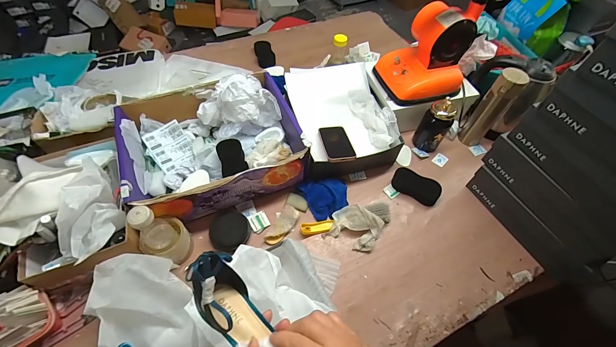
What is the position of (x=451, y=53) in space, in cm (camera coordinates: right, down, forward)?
(37.4, -31.3, 75.0)

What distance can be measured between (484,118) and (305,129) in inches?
20.02

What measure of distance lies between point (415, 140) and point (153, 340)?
816 mm

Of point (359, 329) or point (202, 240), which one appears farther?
point (202, 240)

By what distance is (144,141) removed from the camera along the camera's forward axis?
0.752 metres

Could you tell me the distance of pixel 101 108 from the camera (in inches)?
30.50

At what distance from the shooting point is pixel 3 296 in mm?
517

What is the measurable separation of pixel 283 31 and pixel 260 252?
3.251 feet

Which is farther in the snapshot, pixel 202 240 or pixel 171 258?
pixel 202 240

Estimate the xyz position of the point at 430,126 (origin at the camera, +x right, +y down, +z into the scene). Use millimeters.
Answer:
(343, -132, 802)

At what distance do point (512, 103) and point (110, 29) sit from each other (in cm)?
256.1

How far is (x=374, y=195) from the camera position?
2.544 feet

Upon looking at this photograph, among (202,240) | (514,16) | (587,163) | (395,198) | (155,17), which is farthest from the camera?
(155,17)

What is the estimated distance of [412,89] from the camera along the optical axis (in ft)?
2.571

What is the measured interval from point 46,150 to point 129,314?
1.583ft

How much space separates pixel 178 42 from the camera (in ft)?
7.520

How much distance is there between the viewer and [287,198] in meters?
0.752

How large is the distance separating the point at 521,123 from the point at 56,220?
93.3cm

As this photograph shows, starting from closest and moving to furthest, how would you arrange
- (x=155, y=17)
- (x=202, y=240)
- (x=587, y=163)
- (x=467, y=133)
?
(x=587, y=163) → (x=202, y=240) → (x=467, y=133) → (x=155, y=17)

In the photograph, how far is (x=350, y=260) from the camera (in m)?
0.673

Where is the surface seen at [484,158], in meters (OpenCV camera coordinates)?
(0.443, -0.038, 0.719)

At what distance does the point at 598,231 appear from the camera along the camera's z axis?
22.80 inches

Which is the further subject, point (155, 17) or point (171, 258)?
point (155, 17)
